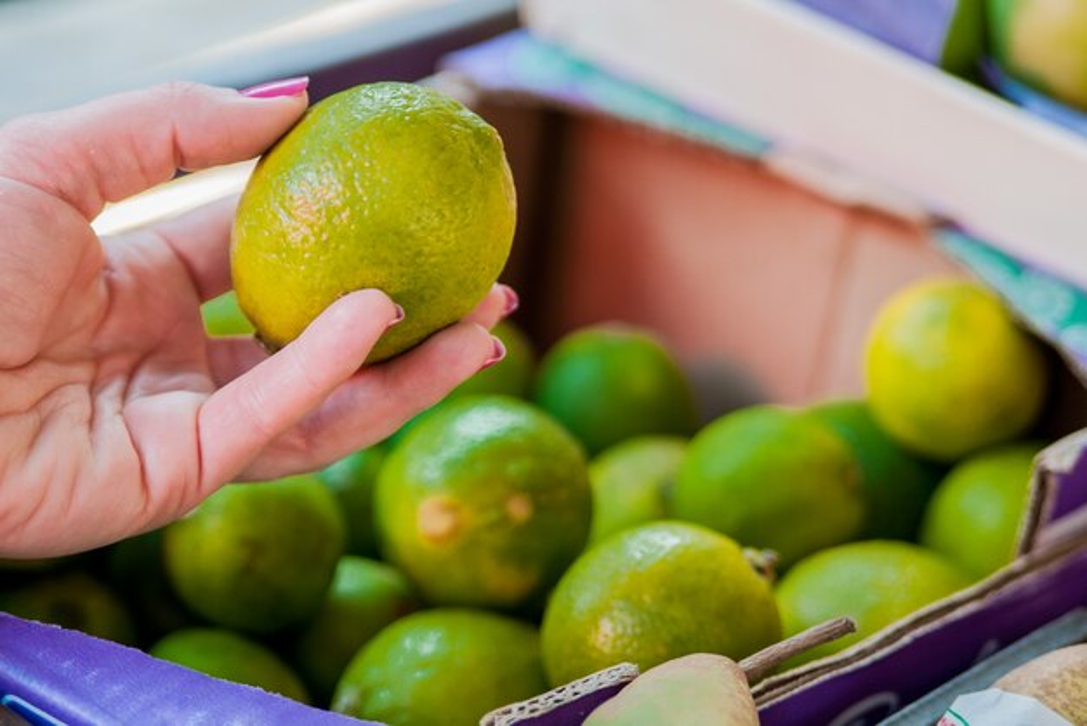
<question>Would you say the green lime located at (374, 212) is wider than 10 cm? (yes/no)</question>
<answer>No.</answer>
